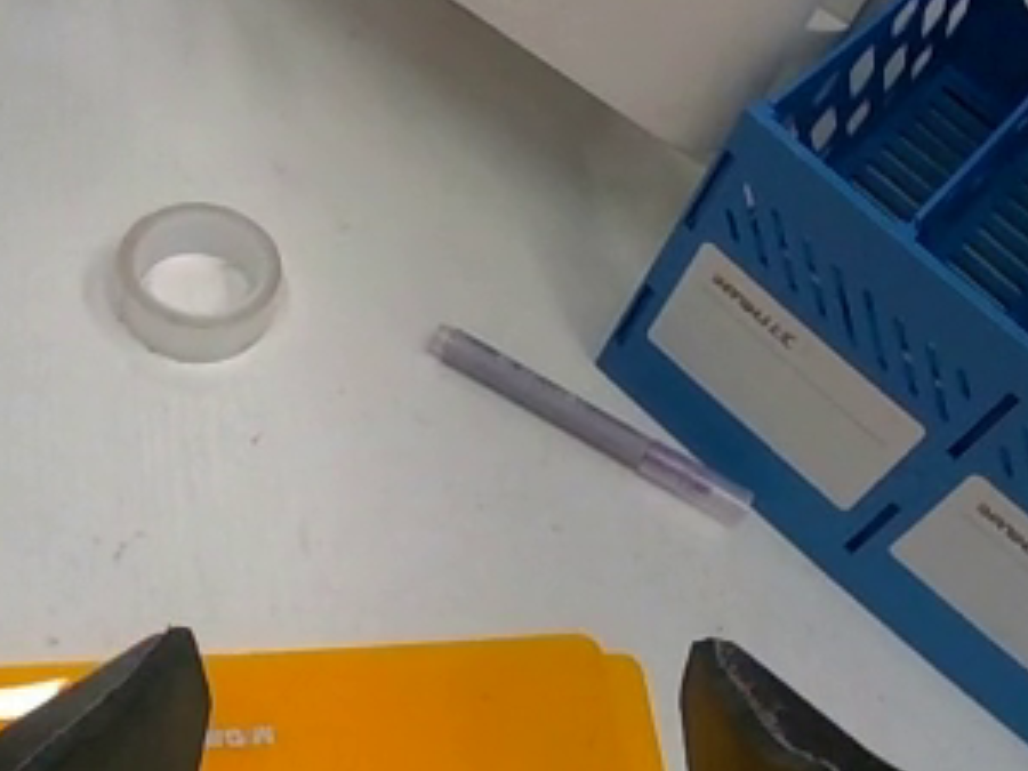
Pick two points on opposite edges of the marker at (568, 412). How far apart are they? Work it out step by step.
Real span ≈ 12.1 cm
Opposite edges: (434, 336), (747, 513)
Span in pixels = √((747 - 434)² + (513 - 336)²) = 360 px
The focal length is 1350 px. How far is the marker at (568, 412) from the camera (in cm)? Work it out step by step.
Depth = focal length · real span / span in pixels = 1350 · 12.1 / 360 = 45.4 cm
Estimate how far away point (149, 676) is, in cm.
13.1
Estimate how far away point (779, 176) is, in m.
0.370
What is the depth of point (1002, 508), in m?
0.389
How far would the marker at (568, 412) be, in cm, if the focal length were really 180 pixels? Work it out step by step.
Depth = focal length · real span / span in pixels = 180 · 12.1 / 360 = 6.0 cm
